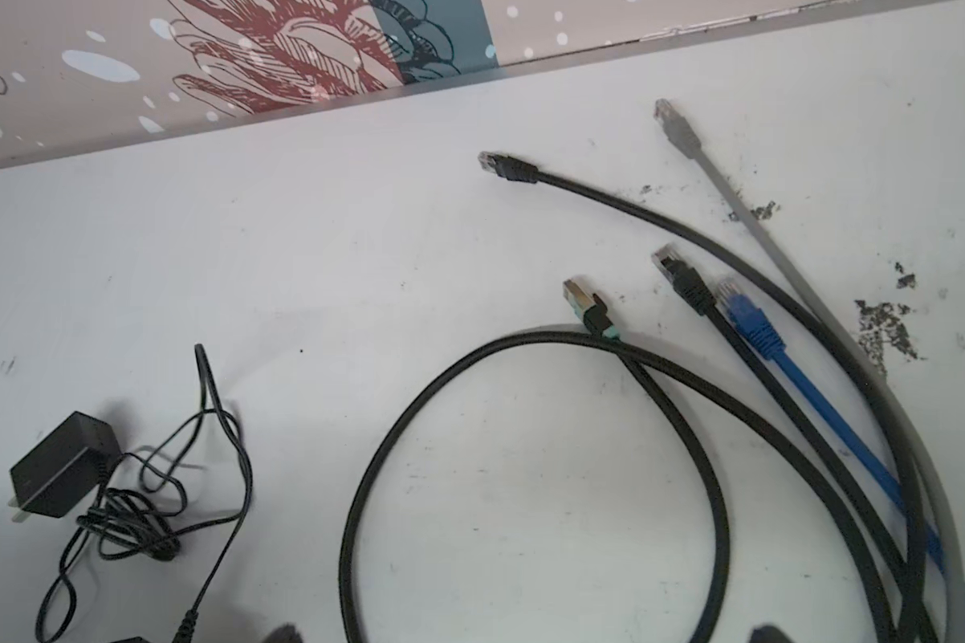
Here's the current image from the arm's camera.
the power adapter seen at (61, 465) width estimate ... 4cm
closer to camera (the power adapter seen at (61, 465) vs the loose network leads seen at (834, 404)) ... the loose network leads
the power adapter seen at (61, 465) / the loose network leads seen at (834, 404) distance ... 43cm
